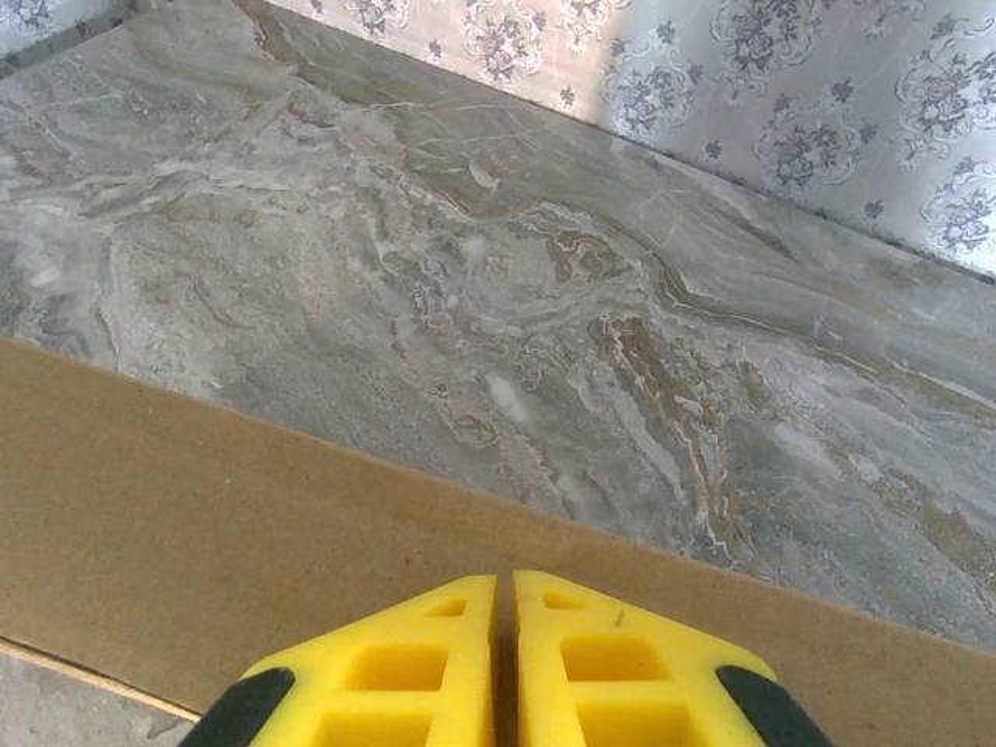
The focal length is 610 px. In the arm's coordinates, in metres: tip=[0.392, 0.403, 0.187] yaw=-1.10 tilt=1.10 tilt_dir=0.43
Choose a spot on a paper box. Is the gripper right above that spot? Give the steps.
Paper box: pixel (234, 529)
Going straight down, the gripper lands at: (470, 742)
Offset right in the picture ≈ -0.051 m
Offset up in the picture ≈ 0.019 m
Picture right, in the arm's axes = (cos(yaw), sin(yaw)) = (cos(-1.10), sin(-1.10)) = (0.454, -0.891)
Picture up, in the arm's axes = (-sin(yaw), cos(yaw)) = (0.891, 0.454)
Move = offset right · picture right + offset up · picture up = -0.051 · (0.454, -0.891) + 0.019 · (0.891, 0.454) = (-0.006, 0.054) m
New position = tip + move = (0.392, 0.403) + (-0.006, 0.054) = (0.386, 0.457) m
Length of the move = √((-0.006)² + 0.054²) = 0.054 m
Lined up (within 0.02 m)? 0.054 ≥ 0.02, so no
